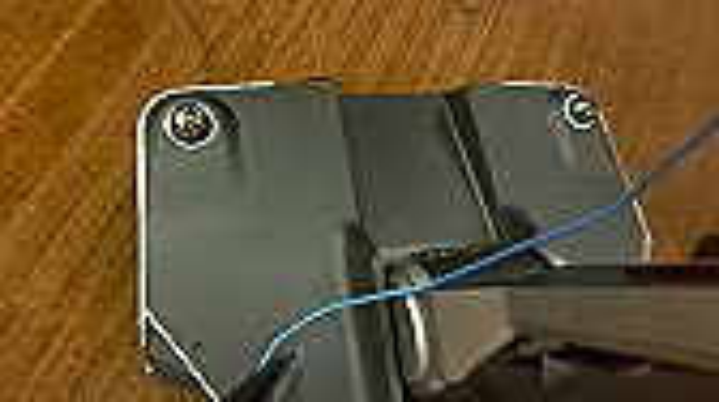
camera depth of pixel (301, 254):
41 cm
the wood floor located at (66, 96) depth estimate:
67 cm
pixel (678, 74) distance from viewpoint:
110 cm
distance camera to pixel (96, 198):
65 cm
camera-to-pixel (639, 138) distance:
102 cm
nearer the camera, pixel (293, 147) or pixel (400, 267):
Pixel (400, 267)
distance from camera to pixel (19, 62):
63 cm
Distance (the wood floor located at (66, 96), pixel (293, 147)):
50 cm
